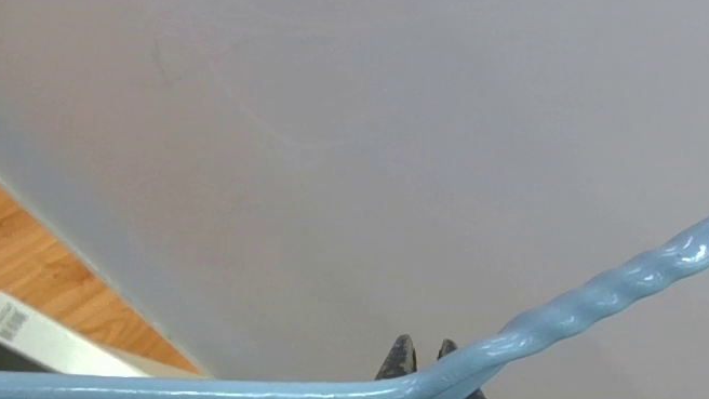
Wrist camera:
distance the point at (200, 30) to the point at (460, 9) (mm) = 238
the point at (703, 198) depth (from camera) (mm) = 542
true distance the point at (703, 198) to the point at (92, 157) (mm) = 578
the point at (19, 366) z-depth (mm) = 590
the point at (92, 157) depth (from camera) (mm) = 741
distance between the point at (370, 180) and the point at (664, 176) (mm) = 253
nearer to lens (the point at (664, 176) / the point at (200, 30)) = point at (664, 176)
